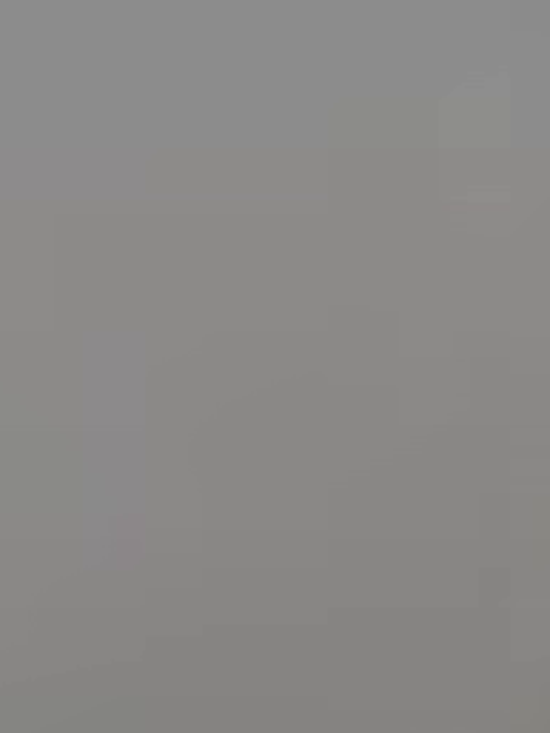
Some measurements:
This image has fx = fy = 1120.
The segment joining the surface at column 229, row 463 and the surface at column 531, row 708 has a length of 9 cm.
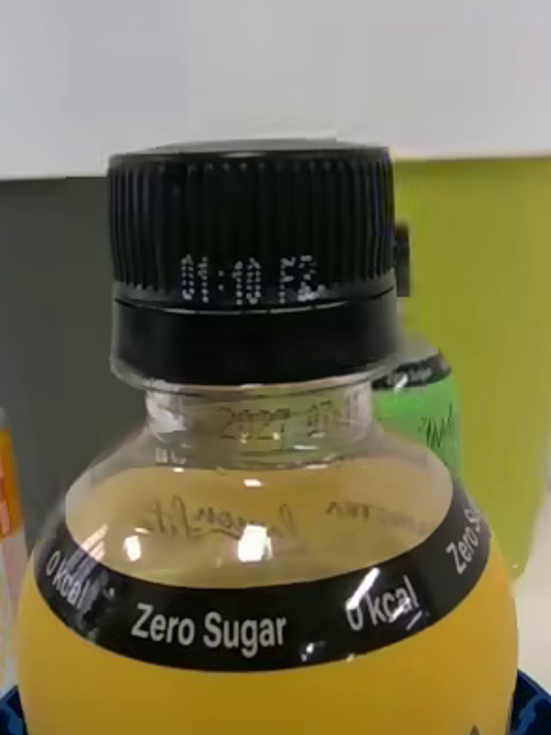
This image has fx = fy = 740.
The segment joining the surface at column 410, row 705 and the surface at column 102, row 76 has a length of 52 cm.
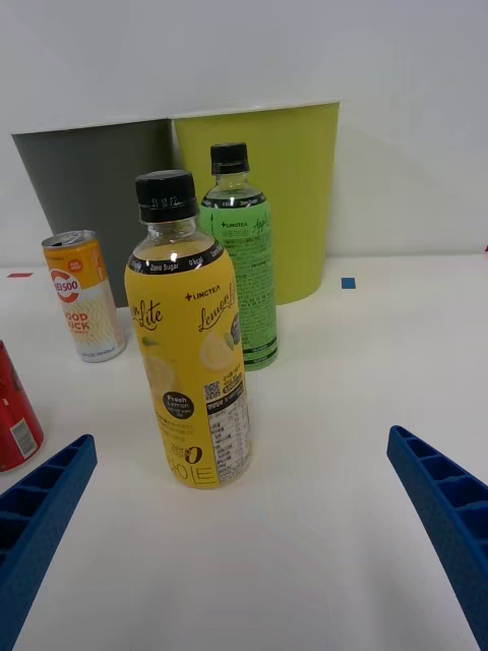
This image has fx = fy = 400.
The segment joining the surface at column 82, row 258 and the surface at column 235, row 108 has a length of 34 cm.
